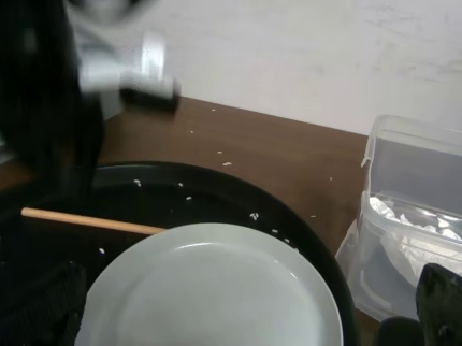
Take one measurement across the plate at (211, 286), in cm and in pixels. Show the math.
Real size ≈ 18.0 cm
Opposite edges: (94, 284), (326, 284)
Size in the image = 326 − 94 = 232 px
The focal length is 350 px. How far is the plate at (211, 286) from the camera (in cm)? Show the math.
Depth = focal length × real size / size in the image = 350 × 18.0 / 232 = 27.2 cm
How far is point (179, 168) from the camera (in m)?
0.417
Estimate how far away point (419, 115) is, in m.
0.571
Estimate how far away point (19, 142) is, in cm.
23.6
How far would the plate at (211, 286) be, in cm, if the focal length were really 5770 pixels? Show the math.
Depth = focal length × real size / size in the image = 5770 × 18.0 / 232 = 447.7 cm
